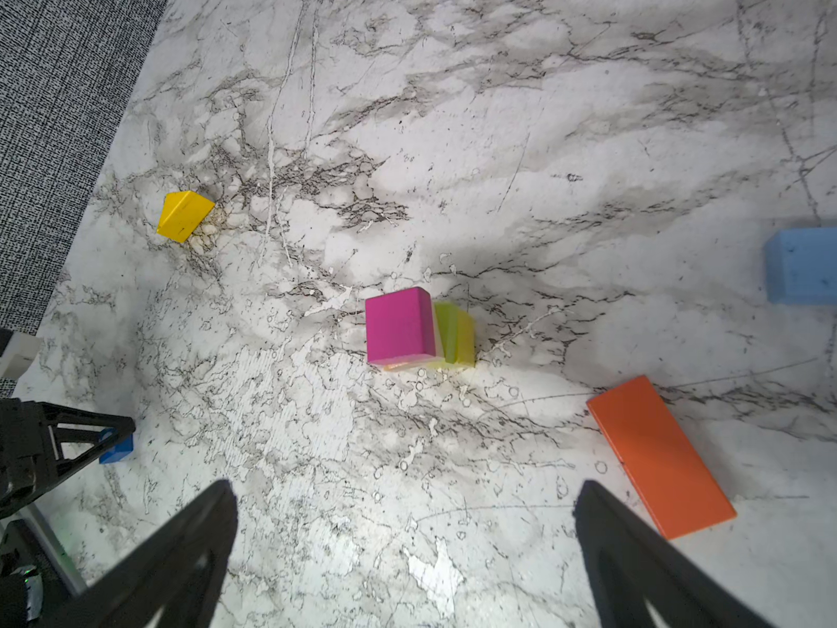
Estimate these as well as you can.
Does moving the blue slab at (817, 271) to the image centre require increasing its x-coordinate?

no

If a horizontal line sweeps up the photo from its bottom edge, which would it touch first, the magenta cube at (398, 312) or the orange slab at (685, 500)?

the orange slab

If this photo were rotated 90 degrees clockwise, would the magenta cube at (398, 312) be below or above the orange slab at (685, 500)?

above

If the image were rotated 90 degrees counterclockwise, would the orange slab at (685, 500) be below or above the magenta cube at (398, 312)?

above

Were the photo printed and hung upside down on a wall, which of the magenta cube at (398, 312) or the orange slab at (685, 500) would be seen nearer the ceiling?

the orange slab

